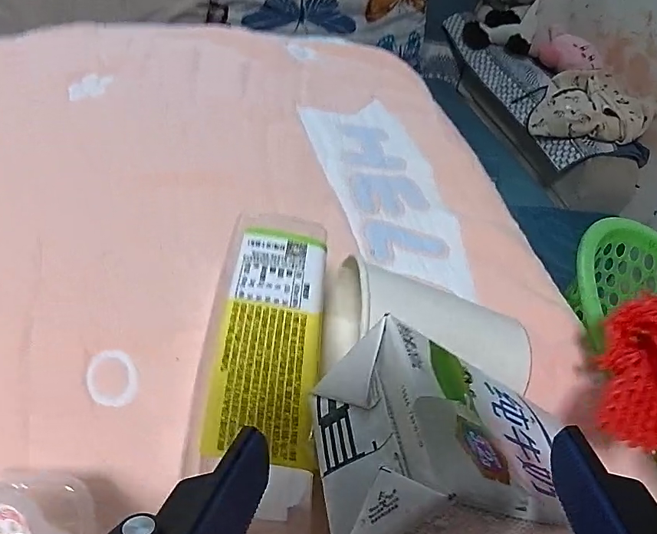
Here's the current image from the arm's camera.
Q1. What is the range offset of point (337, 297) behind point (217, 455)? [inches] Reply in plain English.
A1. Around 1.9 inches, I think.

Q2. Work out whether point (641, 432) or point (142, 212) is the more distant one. Reply in plain English.
A2. It would be point (142, 212).

Q3. Is point (347, 359) farther from the camera than point (405, 233), or is it the other way around? Reply in plain English.
A3. Probably point (405, 233).

Q4. Point (520, 94) closer than 99 inches to the lens? (Y/N)
A4. Y.

Q5. What's the distance between point (337, 297) and point (217, 455)? [inches] Reply in plain English.
A5. Best guess: 3.0 inches.

